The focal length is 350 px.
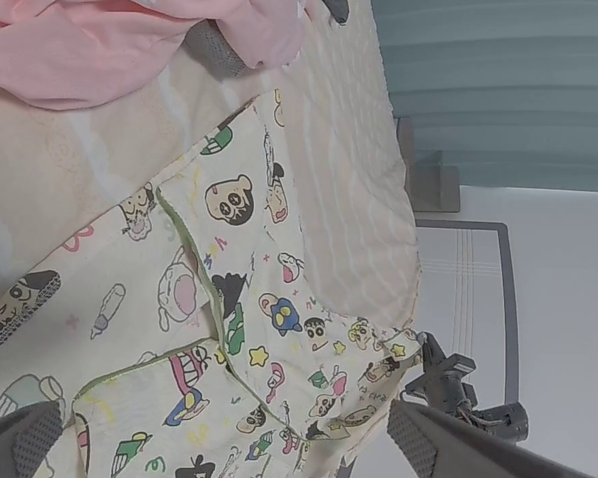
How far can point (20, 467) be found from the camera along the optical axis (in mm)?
59

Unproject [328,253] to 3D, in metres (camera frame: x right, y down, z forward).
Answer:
(0.049, 0.024, 0.580)

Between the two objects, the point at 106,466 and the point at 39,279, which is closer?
the point at 39,279

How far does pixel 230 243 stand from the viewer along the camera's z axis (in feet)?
0.895

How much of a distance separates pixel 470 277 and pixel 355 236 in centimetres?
79.2

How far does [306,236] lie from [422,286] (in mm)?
953

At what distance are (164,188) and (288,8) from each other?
16.8 centimetres

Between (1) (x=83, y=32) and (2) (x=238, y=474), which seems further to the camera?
(2) (x=238, y=474)

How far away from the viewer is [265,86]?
13.66 inches

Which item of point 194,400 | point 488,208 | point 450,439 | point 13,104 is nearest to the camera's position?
point 450,439

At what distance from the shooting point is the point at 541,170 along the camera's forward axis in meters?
1.545

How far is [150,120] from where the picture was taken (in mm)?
209

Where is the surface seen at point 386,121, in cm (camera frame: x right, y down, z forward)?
(28.7, -37.0, 110.2)

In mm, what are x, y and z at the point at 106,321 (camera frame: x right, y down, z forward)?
(-111, 49, 183)

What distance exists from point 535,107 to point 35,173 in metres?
1.769

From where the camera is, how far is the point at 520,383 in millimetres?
955

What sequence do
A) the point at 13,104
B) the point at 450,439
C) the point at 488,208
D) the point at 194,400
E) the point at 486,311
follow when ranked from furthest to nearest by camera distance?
1. the point at 488,208
2. the point at 486,311
3. the point at 194,400
4. the point at 13,104
5. the point at 450,439

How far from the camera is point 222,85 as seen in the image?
28.4cm

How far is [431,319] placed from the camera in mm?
1191

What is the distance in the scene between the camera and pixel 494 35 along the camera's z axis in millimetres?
1197

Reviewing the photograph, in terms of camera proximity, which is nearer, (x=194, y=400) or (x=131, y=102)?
(x=131, y=102)

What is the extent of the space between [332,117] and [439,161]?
130.2cm

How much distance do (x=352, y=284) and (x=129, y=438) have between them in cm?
54.7
